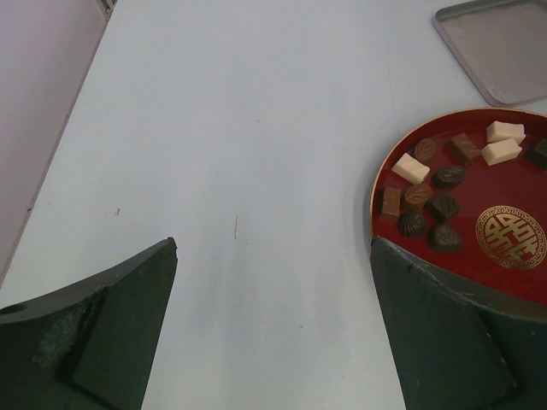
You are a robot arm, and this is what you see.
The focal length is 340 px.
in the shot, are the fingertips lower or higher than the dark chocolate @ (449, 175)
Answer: lower
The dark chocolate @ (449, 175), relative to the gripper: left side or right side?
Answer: right
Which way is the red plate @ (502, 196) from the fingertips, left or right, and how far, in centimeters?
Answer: right: 25.1
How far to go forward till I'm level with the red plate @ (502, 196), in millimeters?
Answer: 159
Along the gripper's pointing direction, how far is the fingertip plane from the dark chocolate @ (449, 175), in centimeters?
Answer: 17.7
